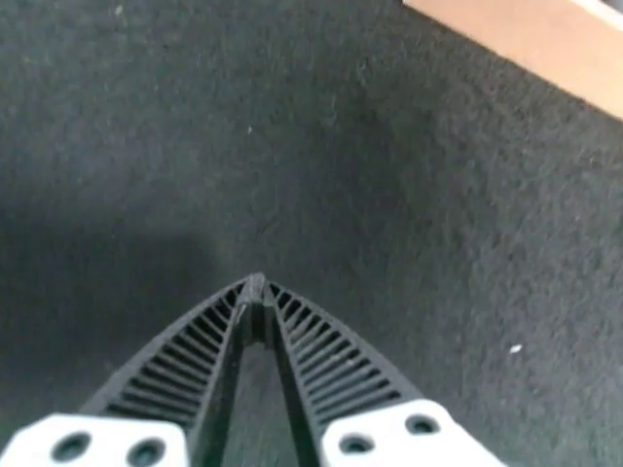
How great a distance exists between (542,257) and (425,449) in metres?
0.137

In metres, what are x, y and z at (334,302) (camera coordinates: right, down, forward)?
(0.012, 0.027, 0.159)

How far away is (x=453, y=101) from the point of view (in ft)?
0.618

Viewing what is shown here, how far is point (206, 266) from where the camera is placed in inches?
5.98

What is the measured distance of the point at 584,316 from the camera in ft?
0.583

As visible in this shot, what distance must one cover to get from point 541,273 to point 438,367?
59 millimetres

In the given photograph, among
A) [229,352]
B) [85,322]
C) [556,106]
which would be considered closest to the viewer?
[229,352]

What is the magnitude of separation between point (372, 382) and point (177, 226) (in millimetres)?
95

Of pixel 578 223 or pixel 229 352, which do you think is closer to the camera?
pixel 229 352

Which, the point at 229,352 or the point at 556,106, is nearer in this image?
the point at 229,352

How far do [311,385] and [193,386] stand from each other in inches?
0.89

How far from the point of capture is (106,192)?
0.503 feet

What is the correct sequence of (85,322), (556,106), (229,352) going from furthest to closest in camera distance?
(556,106) > (85,322) > (229,352)

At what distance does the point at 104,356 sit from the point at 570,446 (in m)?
0.168

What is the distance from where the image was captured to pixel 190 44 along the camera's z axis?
0.172m

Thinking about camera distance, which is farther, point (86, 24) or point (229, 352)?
point (86, 24)

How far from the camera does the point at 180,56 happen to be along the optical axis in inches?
6.71

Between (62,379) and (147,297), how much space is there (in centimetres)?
3.4

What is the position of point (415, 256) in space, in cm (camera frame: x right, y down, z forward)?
(4.4, 1.2, 16.9)

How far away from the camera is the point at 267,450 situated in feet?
0.462

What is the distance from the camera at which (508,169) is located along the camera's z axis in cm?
18.6

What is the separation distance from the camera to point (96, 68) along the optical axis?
0.535 feet

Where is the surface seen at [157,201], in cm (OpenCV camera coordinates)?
(-5.1, -0.9, 15.6)
